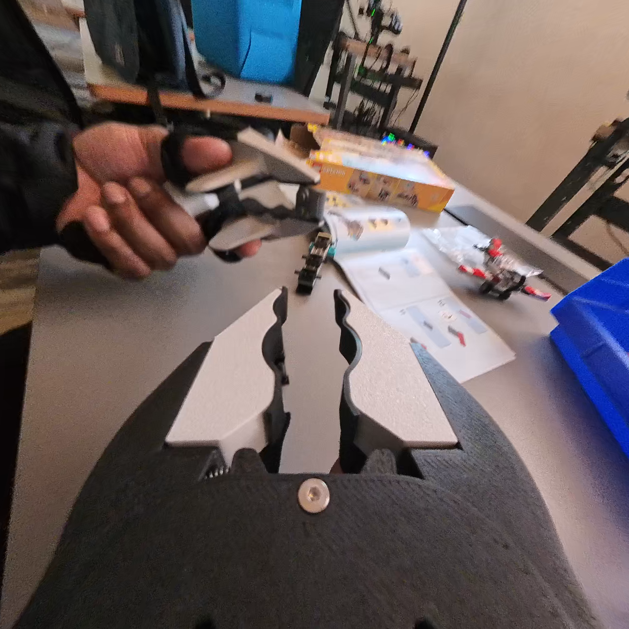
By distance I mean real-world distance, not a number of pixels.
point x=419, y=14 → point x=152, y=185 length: 372.0 centimetres
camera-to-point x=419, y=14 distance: 246.8 centimetres
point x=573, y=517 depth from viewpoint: 18.0 centimetres
